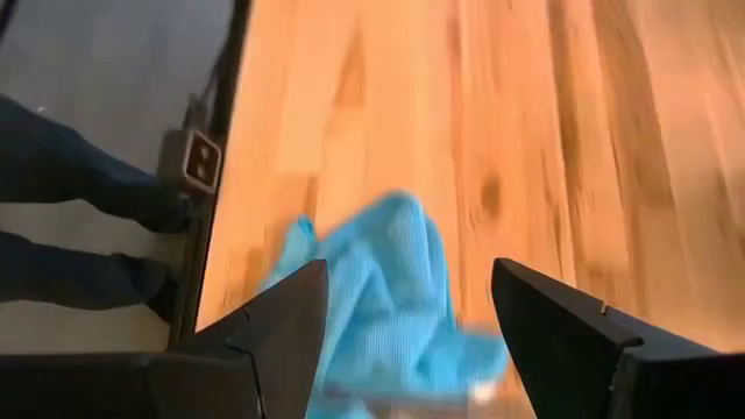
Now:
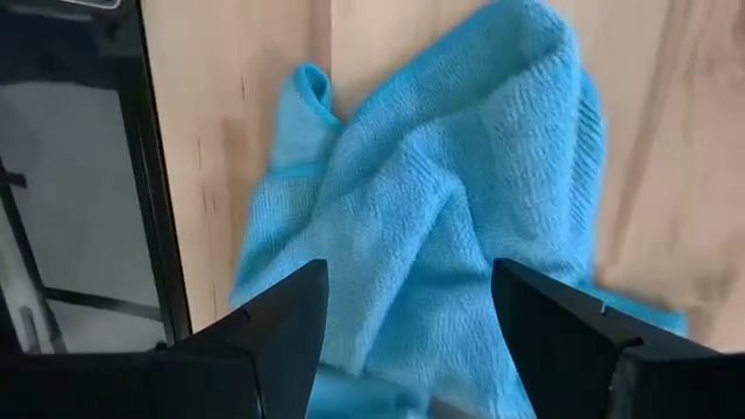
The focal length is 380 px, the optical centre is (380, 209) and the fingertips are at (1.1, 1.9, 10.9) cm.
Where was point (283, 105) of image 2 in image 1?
[290, 236]
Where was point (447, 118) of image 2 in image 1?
[370, 237]
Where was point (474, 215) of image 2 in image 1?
[386, 280]
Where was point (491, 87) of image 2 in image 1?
[389, 225]
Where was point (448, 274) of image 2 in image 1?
[375, 311]
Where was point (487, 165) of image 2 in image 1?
[391, 256]
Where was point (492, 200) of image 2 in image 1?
[395, 272]
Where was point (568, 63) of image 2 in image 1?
[417, 213]
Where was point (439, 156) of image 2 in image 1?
[366, 253]
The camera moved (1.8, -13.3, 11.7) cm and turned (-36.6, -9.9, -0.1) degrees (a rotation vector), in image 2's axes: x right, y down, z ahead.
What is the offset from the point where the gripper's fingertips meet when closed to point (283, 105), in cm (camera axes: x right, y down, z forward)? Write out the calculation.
Match in image 1: (290, 236)
Lens distortion: small
Corrected for the turn = (290, 236) rotated by (36.6, 9.9, 0.1) degrees = (350, -31)
Shift in y = -31 - 105 = -136 px
Pixels from centre = -31 - 209 = -240 px
Depth = (focal length · move down - pixels from centre · move ahead) / shift = (380 · (-13.3) - (-240) · 11.7) / (-136) = (-5054 - (-2808)) / (-136) = -2246 / (-136) = 16.5 cm
Right of the camera = (x - centre x) · depth / focal length = (283 - 380) · 16.5 / 380 = -4.2 cm
Down from the camera = (y - centre y) · depth / focal length = (105 - 209) · 16.5 / 380 = -4.5 cm
From the fingertips = (right, down, depth) - fingertips = (-4.2, -4.5, 16.5) - (1.1, 1.9, 10.9) = (-5.3, -6.4, 5.6) cm
Between the fingers? no
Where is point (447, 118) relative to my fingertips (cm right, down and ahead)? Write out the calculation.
Match in image 1: (370, 237)
Lens distortion: small
Corrected for the turn = (370, 237) rotated by (36.6, 9.9, 0.1) degrees = (443, -34)
Shift in y = -34 - 118 = -152 px
Pixels from centre = -34 - 209 = -243 px
Depth = (focal length · move down - pixels from centre · move ahead) / shift = (380 · (-13.3) - (-243) · 11.7) / (-152) = (-5054 - (-2843.1)) / (-152) = -2210.9 / (-152) = 14.5 cm
Right of the camera = (x - centre x) · depth / focal length = (447 - 380) · 14.5 / 380 = 2.6 cm
Down from the camera = (y - centre y) · depth / focal length = (118 - 209) · 14.5 / 380 = -3.5 cm
From the fingertips = (right, down, depth) - fingertips = (2.6, -3.5, 14.5) - (1.1, 1.9, 10.9) = (1.5, -5.4, 3.6) cm
Between the fingers? no
